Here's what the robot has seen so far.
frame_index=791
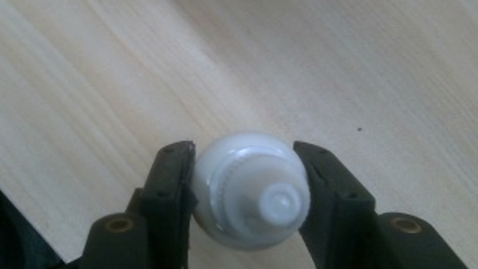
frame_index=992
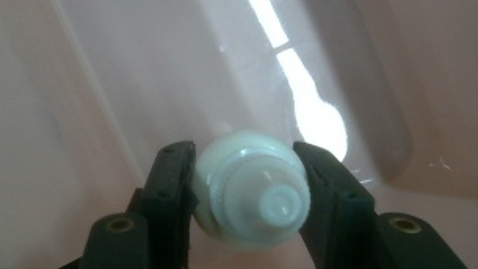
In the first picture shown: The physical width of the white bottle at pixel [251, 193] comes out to 0.028 m.
